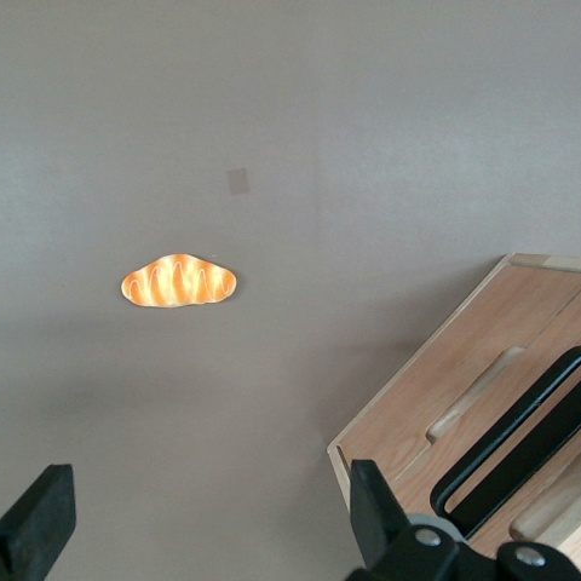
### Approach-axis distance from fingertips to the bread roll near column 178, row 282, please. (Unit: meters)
0.383 meters.

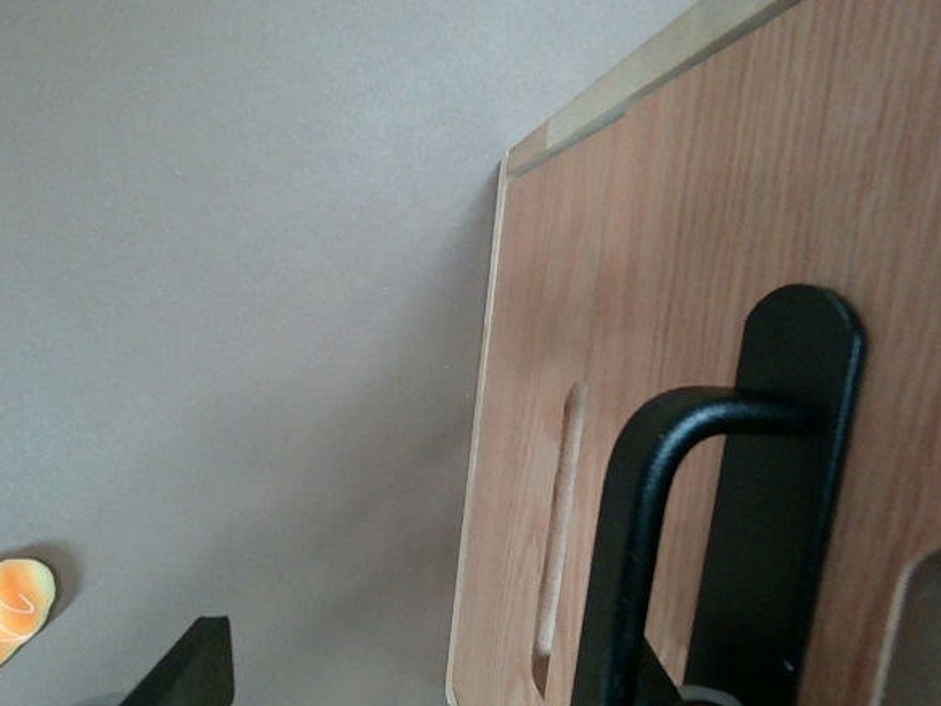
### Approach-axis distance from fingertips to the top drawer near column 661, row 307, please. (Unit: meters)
0.017 meters.

